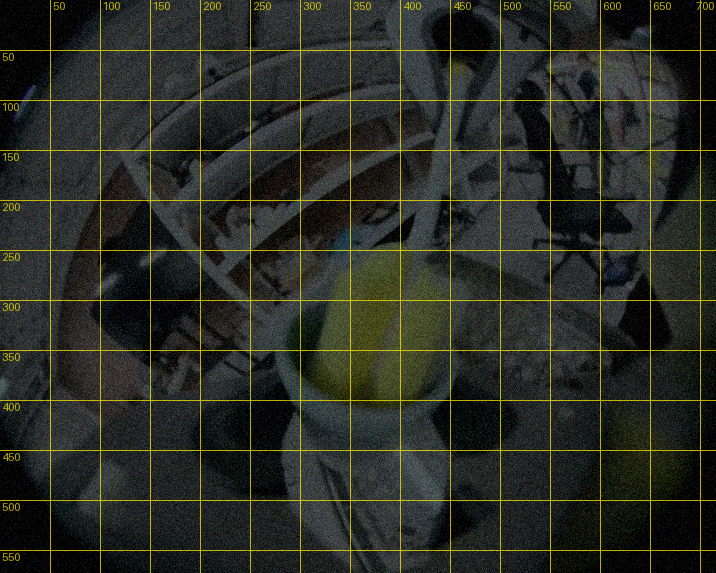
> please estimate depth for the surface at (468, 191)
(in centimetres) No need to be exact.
approximately 130 cm
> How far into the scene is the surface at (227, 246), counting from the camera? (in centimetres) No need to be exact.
approximately 71 cm
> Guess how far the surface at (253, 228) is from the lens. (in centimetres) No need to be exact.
approximately 78 cm
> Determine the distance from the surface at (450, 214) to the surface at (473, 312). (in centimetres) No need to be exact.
approximately 139 cm
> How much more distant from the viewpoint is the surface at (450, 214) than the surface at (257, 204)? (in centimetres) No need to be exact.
approximately 21 cm
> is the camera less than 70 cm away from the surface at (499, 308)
yes
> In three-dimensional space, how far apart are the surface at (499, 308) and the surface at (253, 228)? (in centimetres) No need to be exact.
approximately 106 cm
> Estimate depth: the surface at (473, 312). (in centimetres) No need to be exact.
approximately 36 cm
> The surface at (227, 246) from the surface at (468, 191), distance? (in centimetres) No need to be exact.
approximately 191 cm
